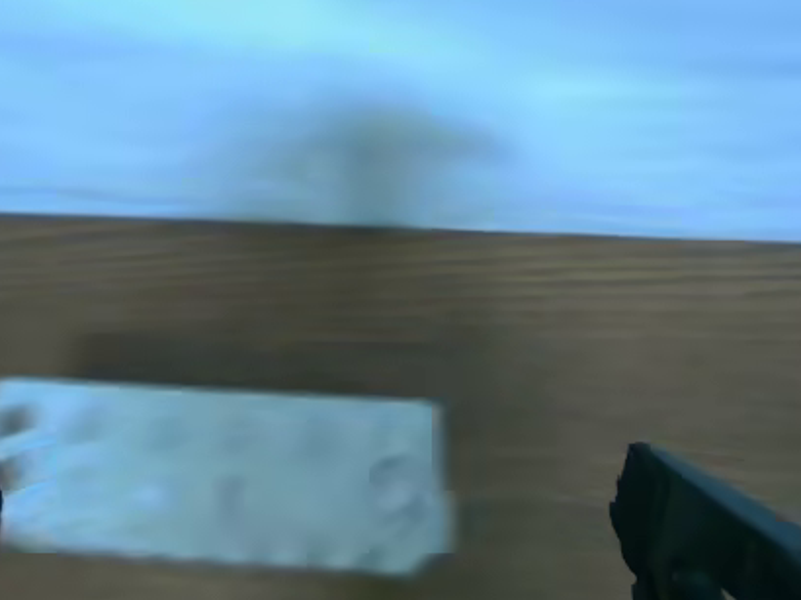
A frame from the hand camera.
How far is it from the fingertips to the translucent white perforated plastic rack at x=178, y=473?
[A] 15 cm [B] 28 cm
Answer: A
